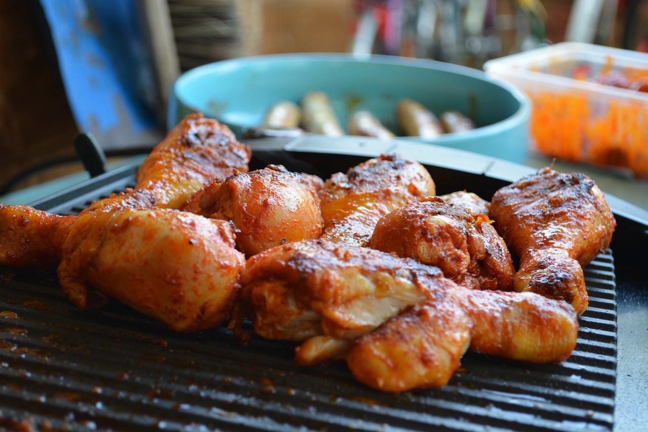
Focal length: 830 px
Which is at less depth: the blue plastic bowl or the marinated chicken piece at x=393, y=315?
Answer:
the marinated chicken piece
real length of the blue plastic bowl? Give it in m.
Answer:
around 0.278 m
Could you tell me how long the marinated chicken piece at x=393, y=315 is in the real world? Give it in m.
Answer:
around 0.119 m
